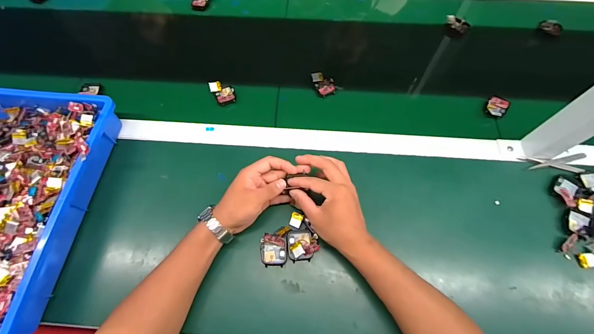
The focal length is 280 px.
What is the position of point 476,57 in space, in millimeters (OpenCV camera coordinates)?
(472, -287, 746)

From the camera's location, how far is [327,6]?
0.707 meters

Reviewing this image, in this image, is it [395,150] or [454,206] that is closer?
[454,206]

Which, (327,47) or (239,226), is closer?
(239,226)

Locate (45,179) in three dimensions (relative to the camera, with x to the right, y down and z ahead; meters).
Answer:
(-0.375, 0.019, 0.423)

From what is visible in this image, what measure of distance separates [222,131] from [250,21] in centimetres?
83.5

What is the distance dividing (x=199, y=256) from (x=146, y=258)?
0.361 feet

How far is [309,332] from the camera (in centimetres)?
38.7

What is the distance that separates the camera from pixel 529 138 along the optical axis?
0.471 metres

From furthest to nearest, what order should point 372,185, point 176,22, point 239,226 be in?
point 176,22
point 372,185
point 239,226

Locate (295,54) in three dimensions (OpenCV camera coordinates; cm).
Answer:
(-0.8, -49.0, 123.5)

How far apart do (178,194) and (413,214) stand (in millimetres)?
377

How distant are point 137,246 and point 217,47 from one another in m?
1.001

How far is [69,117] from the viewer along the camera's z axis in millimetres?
470

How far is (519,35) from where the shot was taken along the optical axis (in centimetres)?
65.9

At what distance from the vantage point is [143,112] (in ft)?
1.723

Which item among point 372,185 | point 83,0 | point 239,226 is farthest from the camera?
point 83,0

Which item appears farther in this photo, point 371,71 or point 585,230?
point 371,71

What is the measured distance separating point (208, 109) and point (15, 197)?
1.042 ft

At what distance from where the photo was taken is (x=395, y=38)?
1097mm

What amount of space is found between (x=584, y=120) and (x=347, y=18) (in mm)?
533

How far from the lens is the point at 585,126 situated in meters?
0.395

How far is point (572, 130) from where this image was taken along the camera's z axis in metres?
0.410
